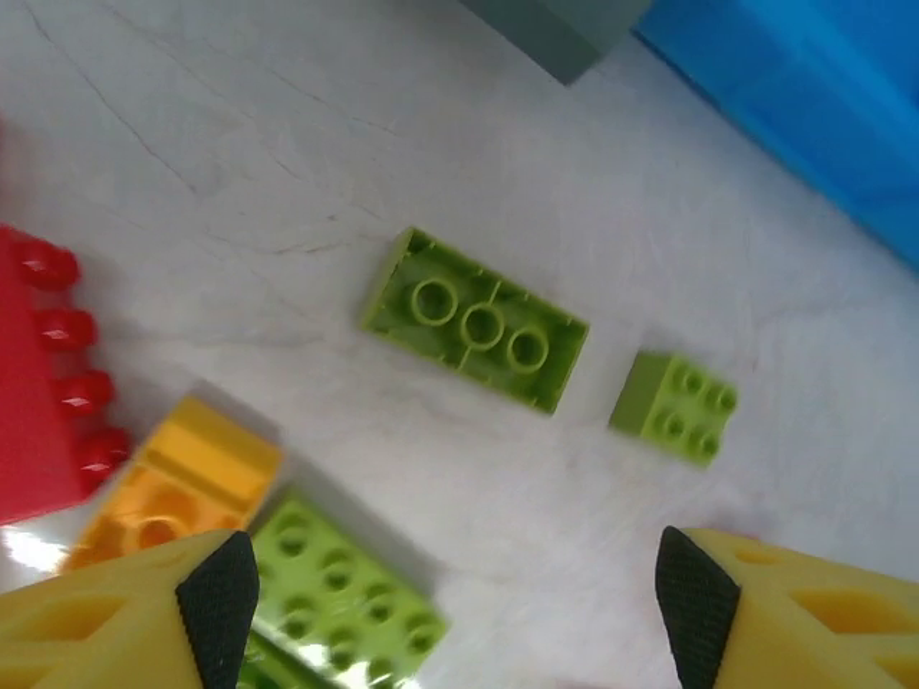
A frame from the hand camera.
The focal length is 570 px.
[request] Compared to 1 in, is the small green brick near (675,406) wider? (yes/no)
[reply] Yes
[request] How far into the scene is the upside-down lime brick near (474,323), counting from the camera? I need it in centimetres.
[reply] Maybe 17 cm.
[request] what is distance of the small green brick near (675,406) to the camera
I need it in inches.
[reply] Looks like 7 in.
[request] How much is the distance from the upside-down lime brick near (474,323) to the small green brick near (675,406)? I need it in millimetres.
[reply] ~76 mm
